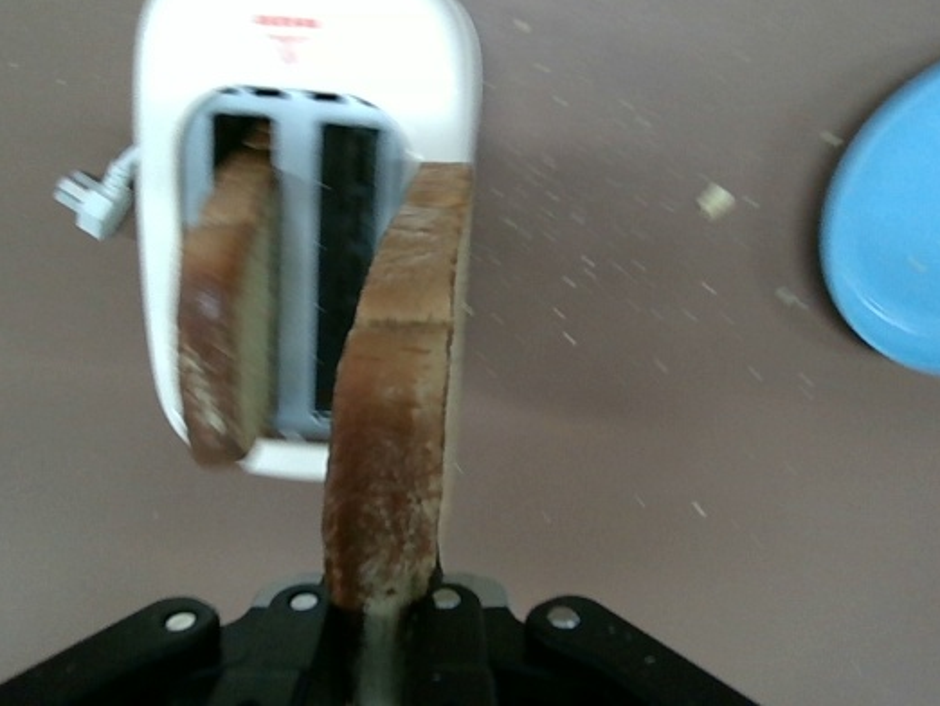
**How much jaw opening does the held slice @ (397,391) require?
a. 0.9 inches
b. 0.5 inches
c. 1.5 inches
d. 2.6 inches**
a

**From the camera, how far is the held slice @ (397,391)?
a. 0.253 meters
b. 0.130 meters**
b

